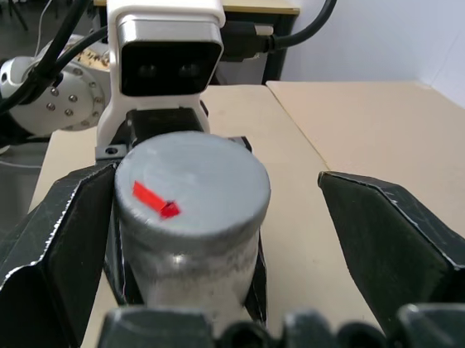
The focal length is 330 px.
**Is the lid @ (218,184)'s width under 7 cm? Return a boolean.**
True

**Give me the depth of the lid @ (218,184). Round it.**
Estimated at 9 cm.

